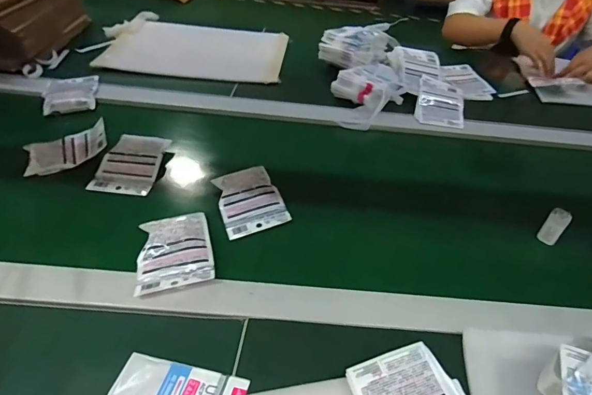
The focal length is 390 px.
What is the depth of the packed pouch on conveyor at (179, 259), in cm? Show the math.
Endpoints: (136, 261), (212, 246)
Actual size ~ 10.8 cm
Size in the image = sqrt((212 - 136)**2 + (261 - 246)**2) = 77 px
Distance = focal length * actual size / size in the image = 390 * 10.8 / 77 = 54.7 cm
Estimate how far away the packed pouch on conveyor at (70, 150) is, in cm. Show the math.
Endpoints: (23, 174), (107, 142)
Actual size ~ 15.3 cm
Size in the image = sqrt((107 - 23)**2 + (174 - 142)**2) = 90 px
Distance = focal length * actual size / size in the image = 390 * 15.3 / 90 = 66.3 cm
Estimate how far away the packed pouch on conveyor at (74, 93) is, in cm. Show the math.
Endpoints: (42, 96), (97, 89)
Actual size ~ 11.5 cm
Size in the image = sqrt((97 - 42)**2 + (96 - 89)**2) = 55 px
Distance = focal length * actual size / size in the image = 390 * 11.5 / 55 = 81.5 cm
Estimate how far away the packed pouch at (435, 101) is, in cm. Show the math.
Endpoints: (439, 79), (439, 126)
Actual size ~ 10.7 cm
Size in the image = 126 - 79 = 47 px
Distance = focal length * actual size / size in the image = 390 * 10.7 / 47 = 88.8 cm
